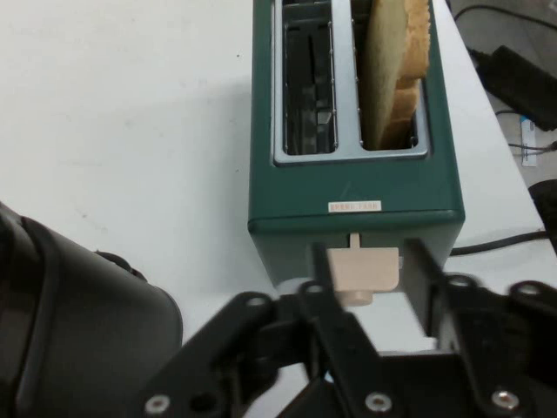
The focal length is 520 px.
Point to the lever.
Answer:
(361, 270)

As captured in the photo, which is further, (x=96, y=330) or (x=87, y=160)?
(x=87, y=160)

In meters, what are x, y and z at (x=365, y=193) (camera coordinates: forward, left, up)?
(0.305, -0.050, 0.008)

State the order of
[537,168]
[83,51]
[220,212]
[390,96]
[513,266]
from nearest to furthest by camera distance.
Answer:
1. [390,96]
2. [513,266]
3. [220,212]
4. [83,51]
5. [537,168]

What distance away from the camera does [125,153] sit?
1.740 feet

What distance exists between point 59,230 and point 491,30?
1.130 metres

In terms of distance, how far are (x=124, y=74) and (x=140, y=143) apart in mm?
94

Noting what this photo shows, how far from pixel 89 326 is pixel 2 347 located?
2.60 inches

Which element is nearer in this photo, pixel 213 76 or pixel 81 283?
pixel 81 283

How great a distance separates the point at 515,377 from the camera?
0.099m

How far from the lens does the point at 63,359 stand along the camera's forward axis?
27.3 centimetres

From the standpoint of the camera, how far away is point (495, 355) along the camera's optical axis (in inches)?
4.20

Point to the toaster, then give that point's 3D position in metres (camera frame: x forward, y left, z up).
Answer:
(348, 187), at (0.308, -0.041, 0.012)

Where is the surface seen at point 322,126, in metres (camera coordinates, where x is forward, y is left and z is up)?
(0.459, -0.038, 0.071)

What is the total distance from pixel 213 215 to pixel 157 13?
0.267m

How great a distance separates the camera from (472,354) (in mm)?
108

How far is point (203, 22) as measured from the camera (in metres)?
0.592

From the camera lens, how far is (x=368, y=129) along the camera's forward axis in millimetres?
389

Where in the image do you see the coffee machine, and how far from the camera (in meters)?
(78, 340), 0.289 meters

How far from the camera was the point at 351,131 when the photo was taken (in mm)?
324
